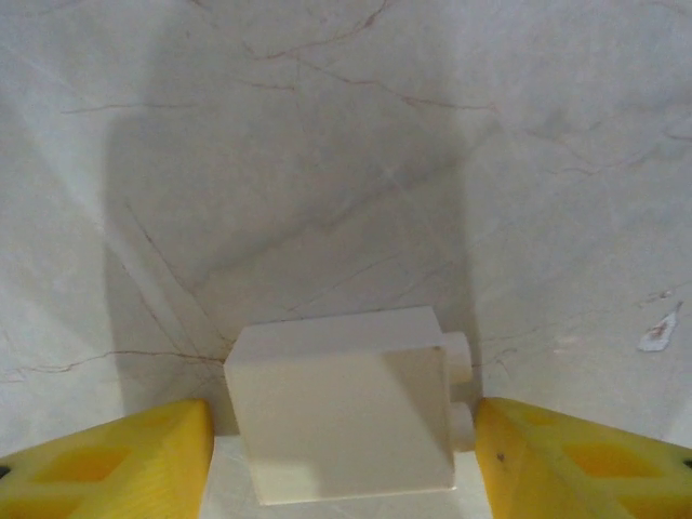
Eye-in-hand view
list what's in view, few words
cream toy brick, two yellow gripper fingers, veined grey surface
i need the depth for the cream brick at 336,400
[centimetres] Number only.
7
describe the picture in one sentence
A cream toy brick lies on its side between two yellow gripper fingers on a grey, marble-look surface.
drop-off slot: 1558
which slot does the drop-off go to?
slot 1558
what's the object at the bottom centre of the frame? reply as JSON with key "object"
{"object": "cream toy brick"}
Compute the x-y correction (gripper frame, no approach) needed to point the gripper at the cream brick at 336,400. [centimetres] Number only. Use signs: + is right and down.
0, -2
